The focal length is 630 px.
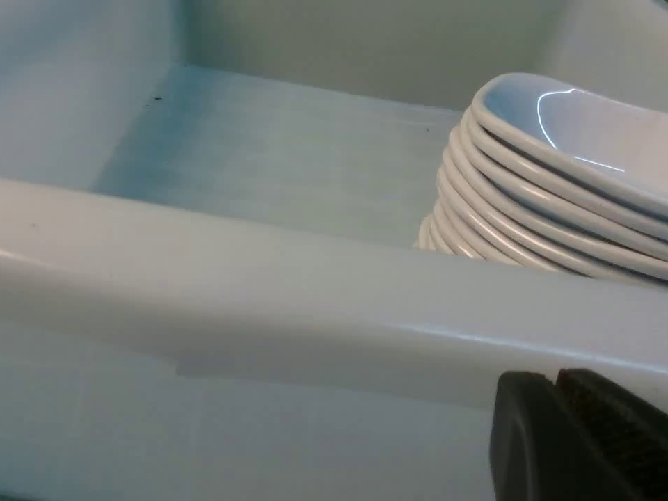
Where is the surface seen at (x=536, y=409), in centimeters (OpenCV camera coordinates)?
(3.2, 2.5, 10.1)

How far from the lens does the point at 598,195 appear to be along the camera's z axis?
19.2cm

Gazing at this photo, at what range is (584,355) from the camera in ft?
0.404

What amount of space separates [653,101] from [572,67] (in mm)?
133

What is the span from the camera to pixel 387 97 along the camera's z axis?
60.2 cm

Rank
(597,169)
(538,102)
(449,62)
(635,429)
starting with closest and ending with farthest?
(635,429) < (597,169) < (538,102) < (449,62)

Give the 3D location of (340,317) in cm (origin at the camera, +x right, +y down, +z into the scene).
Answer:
(0.1, 1.3, 12.3)

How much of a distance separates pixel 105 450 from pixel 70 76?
0.250 m

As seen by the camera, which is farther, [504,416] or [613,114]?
[613,114]

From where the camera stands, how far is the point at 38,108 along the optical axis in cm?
32.1

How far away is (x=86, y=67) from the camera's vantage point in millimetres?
379

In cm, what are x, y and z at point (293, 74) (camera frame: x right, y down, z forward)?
(-3.8, -16.5, 59.0)

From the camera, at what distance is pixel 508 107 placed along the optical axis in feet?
0.803

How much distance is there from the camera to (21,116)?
11.92 inches

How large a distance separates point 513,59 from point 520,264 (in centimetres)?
42.2

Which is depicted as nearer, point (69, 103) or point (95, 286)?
point (95, 286)

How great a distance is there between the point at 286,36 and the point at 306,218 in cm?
23.6

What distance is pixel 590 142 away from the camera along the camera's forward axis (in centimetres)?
25.9

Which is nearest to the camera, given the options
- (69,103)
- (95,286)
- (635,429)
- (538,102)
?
(635,429)

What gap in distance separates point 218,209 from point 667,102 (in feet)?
0.946

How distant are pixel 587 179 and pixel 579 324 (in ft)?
0.250

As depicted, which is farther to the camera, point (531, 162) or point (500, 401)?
point (531, 162)

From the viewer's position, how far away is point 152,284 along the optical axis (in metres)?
0.123
